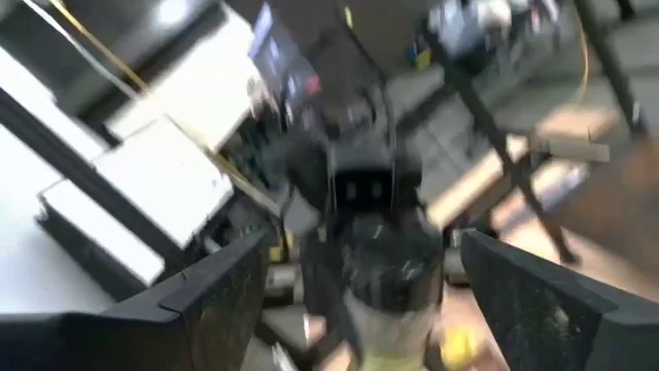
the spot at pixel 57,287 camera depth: 2.6m
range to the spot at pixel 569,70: 2.7m
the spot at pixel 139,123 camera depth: 3.5m
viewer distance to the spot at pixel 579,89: 2.4m
